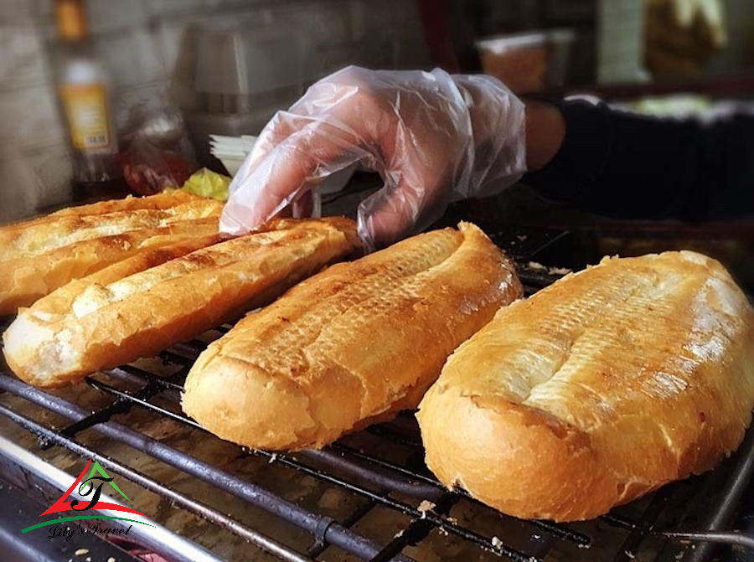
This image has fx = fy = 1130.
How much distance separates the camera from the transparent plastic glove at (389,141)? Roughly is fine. 0.77 m
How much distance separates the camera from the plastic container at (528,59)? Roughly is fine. 1.21 m
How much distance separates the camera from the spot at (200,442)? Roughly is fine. 0.61 m
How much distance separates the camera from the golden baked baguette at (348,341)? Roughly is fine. 0.58 m
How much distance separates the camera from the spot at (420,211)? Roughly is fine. 0.77 m
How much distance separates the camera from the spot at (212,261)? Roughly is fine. 0.66 m
